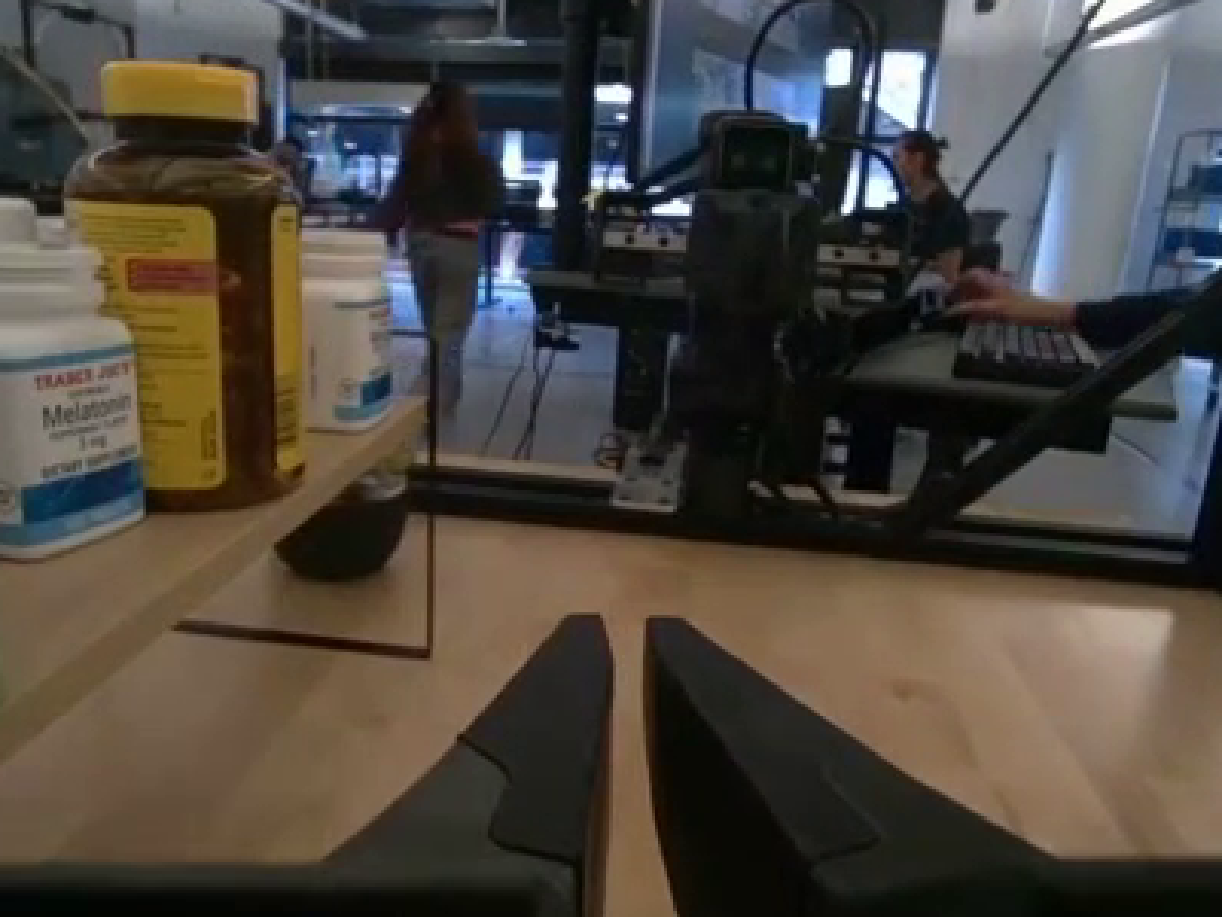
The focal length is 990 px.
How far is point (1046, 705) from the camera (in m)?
0.526
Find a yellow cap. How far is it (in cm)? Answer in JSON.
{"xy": [178, 89], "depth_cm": 28.6}
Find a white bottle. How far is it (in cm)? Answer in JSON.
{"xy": [28, 333], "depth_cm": 25.2}
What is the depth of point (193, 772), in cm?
43.3
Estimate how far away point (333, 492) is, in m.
0.373
